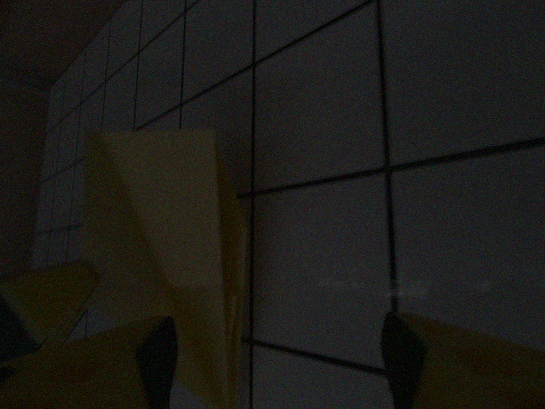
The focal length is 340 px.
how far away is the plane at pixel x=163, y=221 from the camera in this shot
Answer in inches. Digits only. 7.5
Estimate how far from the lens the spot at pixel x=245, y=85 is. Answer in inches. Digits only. 10.2
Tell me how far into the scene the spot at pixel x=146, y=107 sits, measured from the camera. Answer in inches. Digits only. 14.6
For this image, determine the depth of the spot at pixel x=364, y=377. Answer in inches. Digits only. 6.6
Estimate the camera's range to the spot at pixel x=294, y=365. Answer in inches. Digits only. 7.8
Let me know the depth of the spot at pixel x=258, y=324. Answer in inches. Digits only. 8.7
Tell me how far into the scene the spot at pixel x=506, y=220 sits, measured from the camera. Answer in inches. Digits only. 5.3
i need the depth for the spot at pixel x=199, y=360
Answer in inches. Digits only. 7.5
